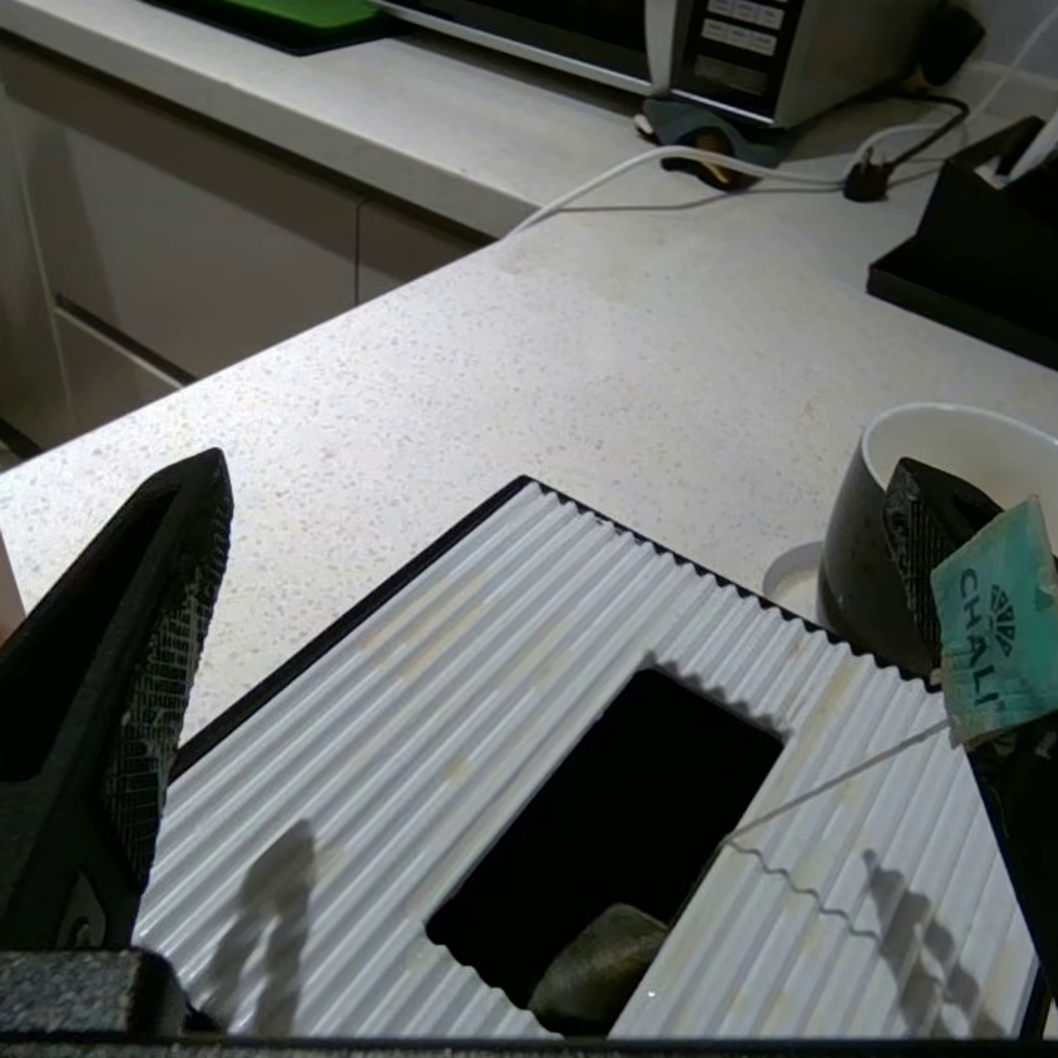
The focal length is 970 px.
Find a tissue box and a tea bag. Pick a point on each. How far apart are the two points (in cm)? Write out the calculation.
Tissue box: pixel (421, 688), depth ≈ 17.6 cm
Tea bag: pixel (601, 960), depth ≈ 14.6 cm
Gap across the image ≈ 4.7 cm
Depth gap = 17.6 - 14.6 = 3.0 cm
Distance = √(gap across the image² + depth gap²) = √(4.7² + 3.0²) = 5.6 cm
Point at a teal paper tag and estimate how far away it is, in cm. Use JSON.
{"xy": [1006, 626], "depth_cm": 9.9}
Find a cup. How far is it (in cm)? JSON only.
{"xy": [865, 574], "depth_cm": 34.9}
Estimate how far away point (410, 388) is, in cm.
52.5
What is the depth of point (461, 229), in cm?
80.5
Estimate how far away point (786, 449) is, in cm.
51.8
